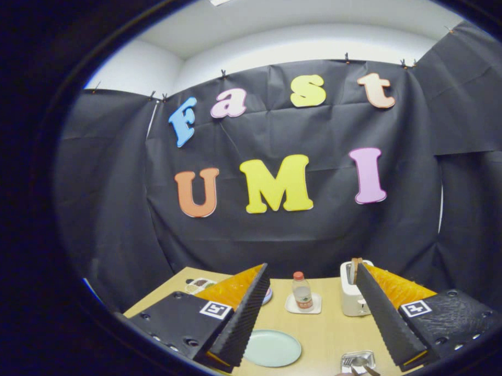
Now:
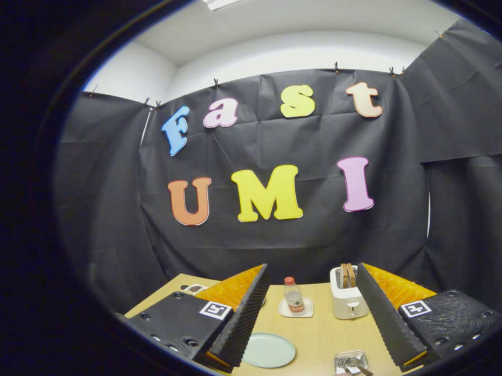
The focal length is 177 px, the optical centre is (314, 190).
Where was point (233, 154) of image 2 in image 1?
[242, 143]
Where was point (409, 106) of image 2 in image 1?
[421, 98]
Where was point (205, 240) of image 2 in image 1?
[212, 232]
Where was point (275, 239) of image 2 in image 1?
[285, 231]
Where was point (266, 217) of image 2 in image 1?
[275, 208]
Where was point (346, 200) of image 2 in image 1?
[358, 192]
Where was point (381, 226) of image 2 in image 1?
[392, 219]
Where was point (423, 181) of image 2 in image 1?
[436, 175]
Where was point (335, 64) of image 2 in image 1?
[346, 55]
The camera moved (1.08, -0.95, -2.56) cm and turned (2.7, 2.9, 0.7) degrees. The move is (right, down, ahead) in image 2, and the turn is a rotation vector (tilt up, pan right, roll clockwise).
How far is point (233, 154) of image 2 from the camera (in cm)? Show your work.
Match in image 1: (242, 143)
Lens distortion: too large to triangulate
Depth by eye ≈ 82.8 cm
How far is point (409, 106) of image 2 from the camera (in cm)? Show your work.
Match in image 1: (421, 98)
Lens distortion: too large to triangulate
Depth by eye ≈ 82.0 cm
